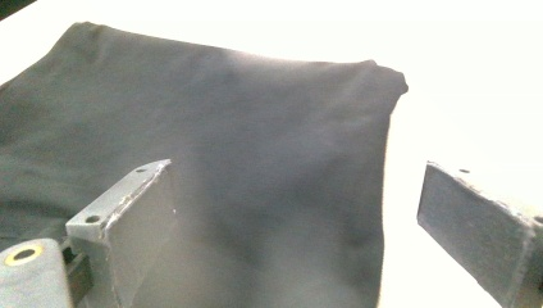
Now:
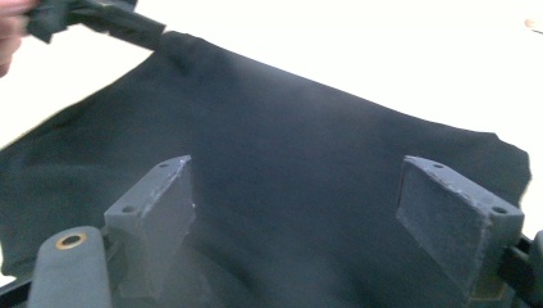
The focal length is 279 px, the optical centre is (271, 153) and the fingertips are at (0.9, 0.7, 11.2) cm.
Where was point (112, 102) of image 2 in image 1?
[14, 98]
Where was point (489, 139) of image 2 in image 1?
[368, 66]
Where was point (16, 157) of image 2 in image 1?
out of view
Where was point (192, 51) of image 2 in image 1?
[95, 39]
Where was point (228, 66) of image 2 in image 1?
[133, 47]
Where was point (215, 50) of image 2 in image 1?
[118, 34]
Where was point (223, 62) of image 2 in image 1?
[127, 44]
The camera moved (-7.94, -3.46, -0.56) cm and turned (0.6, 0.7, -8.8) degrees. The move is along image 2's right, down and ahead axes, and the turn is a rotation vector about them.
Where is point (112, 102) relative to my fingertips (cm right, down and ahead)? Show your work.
In image 1: (14, 98)
Lens distortion: small
Corrected for the turn = (14, 98) rotated by (-0.6, -0.7, 8.8) degrees = (20, 61)
Parallax in x = 20 - 112 = -92 px
Pixels from centre = 20 - 271 = -251 px
Depth = (focal length * move right - pixels from centre * move ahead) / parallax = (279 * (-7.94) - (-251) * (-0.56)) / (-92) = (-2215.26 - 140.56) / (-92) = -2355.82 / (-92) = 25.6 cm
Right of the camera ~ -14.7 cm
Down from the camera ~ -4.8 cm
Offset = (right, down, depth) - fingertips = (-14.7, -4.8, 25.6) - (0.9, 0.7, 11.2) = (-15.6, -5.5, 14.4) cm
Between the fingers? no
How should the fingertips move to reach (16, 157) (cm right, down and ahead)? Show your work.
In image 1: out of view, so can't triangulate
Depth ~ 21.2 cm
Right of the camera ~ -19.6 cm
Down from the camera ~ 0.3 cm
Offset = (right, down, depth) - fingertips = (-19.6, 0.3, 21.2) - (0.9, 0.7, 11.2) = (-20.5, -0.4, 10.0) cm
Between the fingers? no
